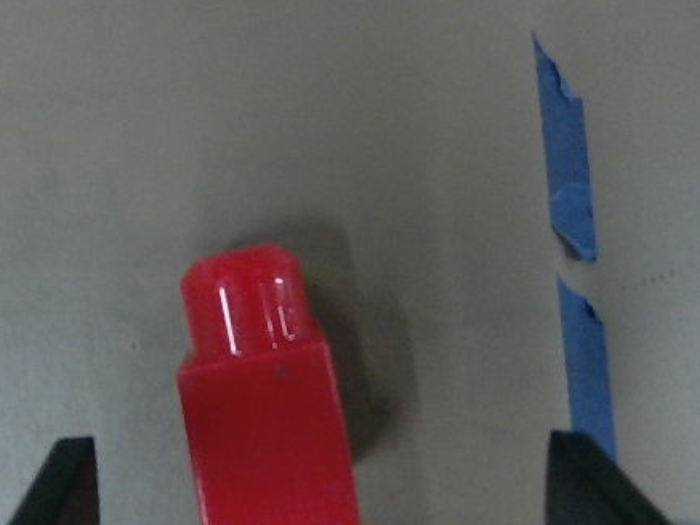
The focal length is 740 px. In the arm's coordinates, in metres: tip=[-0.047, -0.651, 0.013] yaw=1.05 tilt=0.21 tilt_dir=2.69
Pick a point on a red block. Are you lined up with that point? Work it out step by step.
Red block: pixel (265, 423)
Where the gripper would land: (317, 452)
Error right in the image ≈ -0.010 m
Error up in the image ≈ 0.010 m
Image right, in the arm's axes = (cos(yaw), sin(yaw)) = (cos(1.05), sin(1.05)) = (0.498, 0.867)
Image up, in the arm's axes = (-sin(yaw), cos(yaw)) = (-0.867, 0.498)
Move = error right × image right + error up × image up = -0.010 × (0.498, 0.867) + 0.010 × (-0.867, 0.498) = (-0.014, -0.004) m
New position = tip + move = (-0.047, -0.651) + (-0.014, -0.004) = (-0.061, -0.655) m
Length of the move = √((-0.014)² + (-0.004)²) = 0.015 m
Lined up (within 0.02 m)? 0.015 < 0.02, so yes
